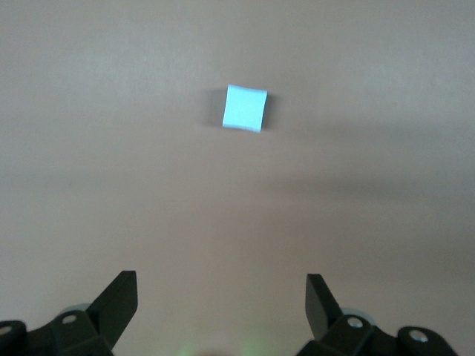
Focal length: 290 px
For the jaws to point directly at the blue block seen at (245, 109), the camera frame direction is up.
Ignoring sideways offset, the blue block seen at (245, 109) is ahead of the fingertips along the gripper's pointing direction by 11.2 inches.
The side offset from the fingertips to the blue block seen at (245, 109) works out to 0.7 inches to the right.
